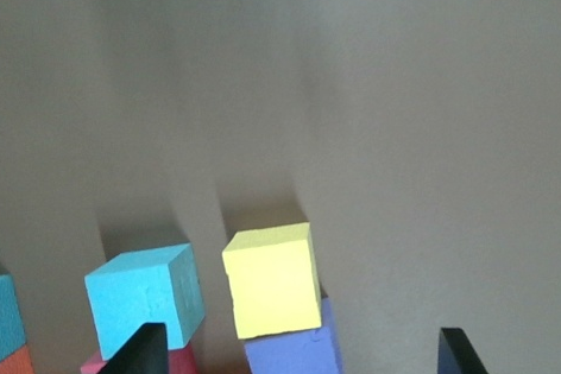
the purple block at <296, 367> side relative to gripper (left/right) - left
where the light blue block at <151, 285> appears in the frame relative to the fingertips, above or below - above
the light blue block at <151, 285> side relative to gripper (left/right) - left
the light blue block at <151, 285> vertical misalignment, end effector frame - down 25 mm
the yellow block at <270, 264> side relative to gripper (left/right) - left
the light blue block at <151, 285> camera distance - 313 mm
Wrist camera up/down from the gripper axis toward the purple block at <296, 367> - down
